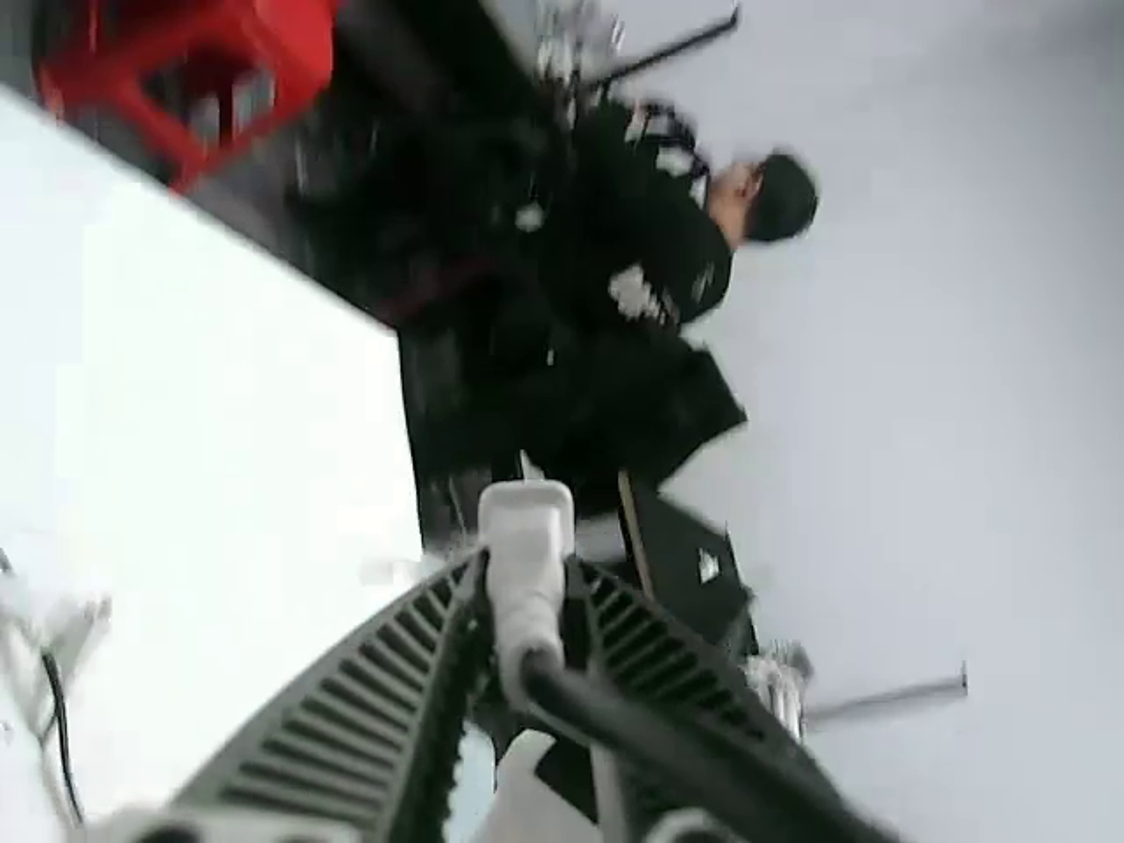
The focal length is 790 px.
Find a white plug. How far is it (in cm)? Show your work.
Location: (527, 536)
Opposite edges: (487, 586), (564, 586)
Size in the image = 564 - 487 = 77 px
True size ~ 1.1 cm
Depth = focal length * true size / size in the image = 790 * 1.1 / 77 = 11.3 cm
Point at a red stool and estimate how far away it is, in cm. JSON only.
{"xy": [194, 71], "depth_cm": 152.4}
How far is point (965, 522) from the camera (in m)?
2.272
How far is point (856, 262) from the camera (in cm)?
253.5
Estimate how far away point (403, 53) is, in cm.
202.7
